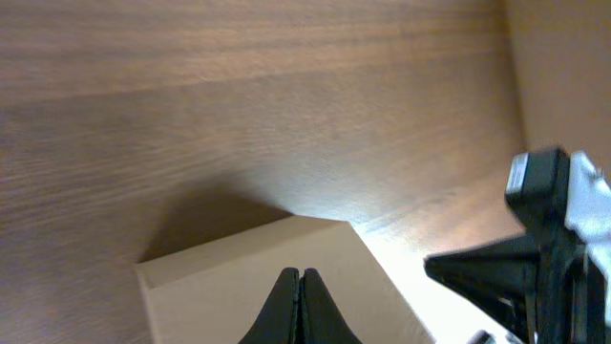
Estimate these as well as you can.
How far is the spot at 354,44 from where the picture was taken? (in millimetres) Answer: 488 millimetres from the camera.
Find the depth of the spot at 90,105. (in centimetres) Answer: Close to 29.3 centimetres.
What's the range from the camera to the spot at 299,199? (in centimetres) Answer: The camera is 41.8 centimetres from the spot at 299,199.
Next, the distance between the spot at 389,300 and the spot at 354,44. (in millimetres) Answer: I'd say 387 millimetres.
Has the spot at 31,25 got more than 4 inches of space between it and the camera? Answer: Yes
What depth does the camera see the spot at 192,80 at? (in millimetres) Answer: Approximately 347 millimetres.
